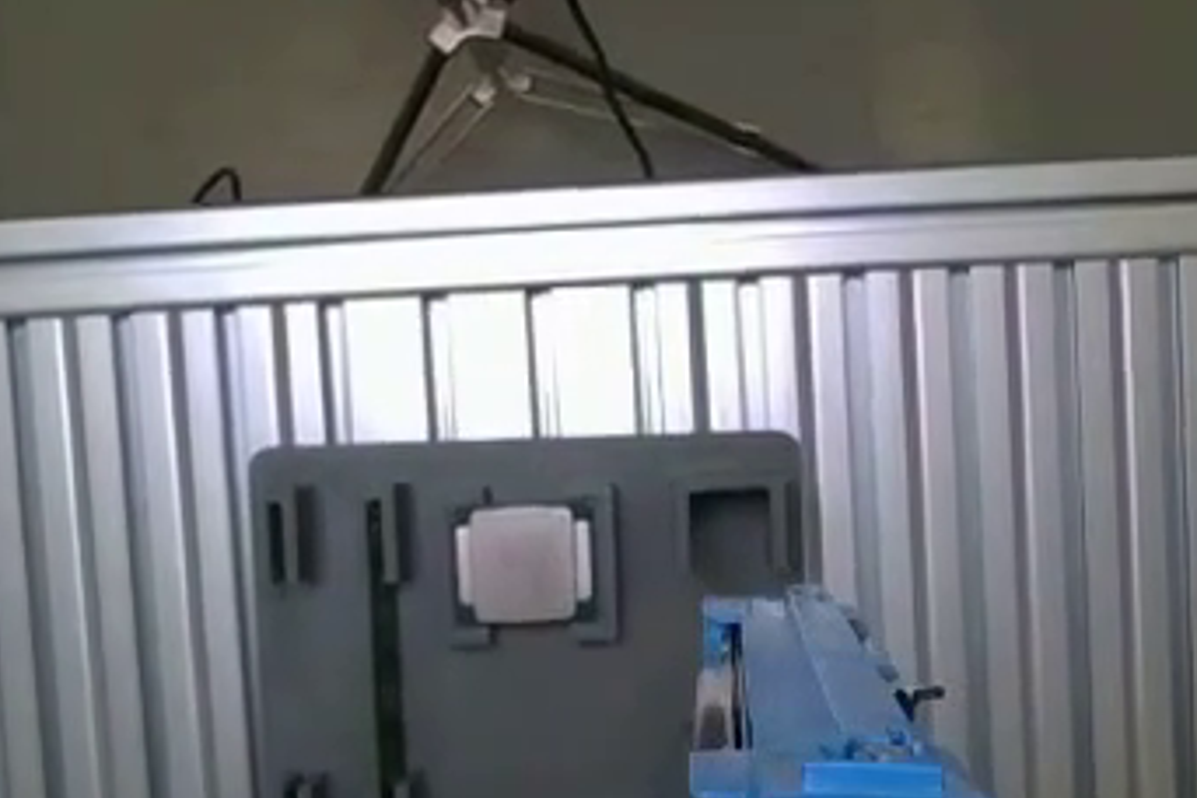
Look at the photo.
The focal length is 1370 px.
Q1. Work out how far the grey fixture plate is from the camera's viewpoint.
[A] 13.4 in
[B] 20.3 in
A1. B

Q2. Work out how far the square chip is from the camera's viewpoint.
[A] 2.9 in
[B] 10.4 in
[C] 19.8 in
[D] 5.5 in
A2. C

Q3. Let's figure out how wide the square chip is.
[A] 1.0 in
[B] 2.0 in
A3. B

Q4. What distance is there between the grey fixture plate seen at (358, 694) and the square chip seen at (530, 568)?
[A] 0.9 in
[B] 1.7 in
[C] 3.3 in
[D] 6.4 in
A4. C

